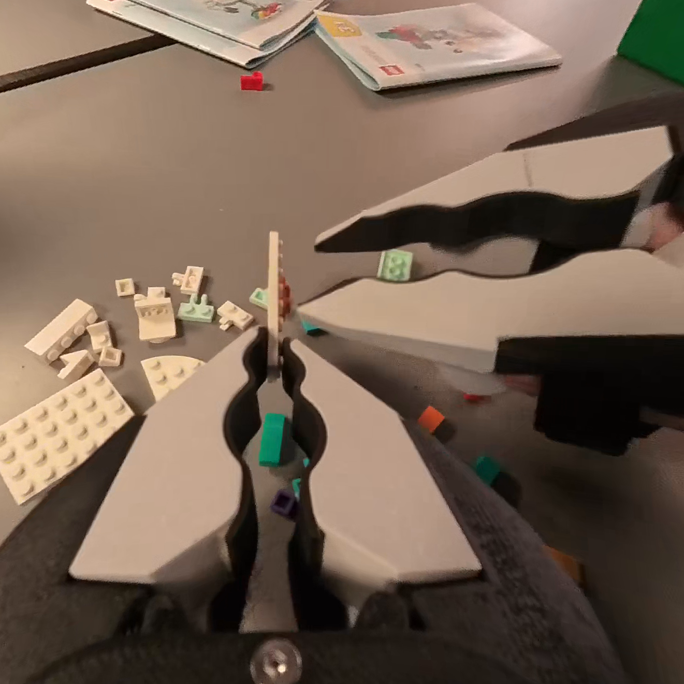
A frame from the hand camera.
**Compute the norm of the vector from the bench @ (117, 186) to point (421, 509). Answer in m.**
0.256

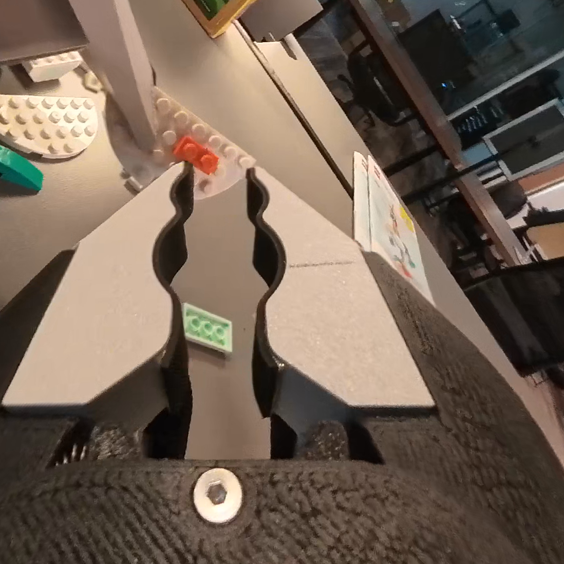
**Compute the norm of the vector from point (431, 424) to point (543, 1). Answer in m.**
6.502

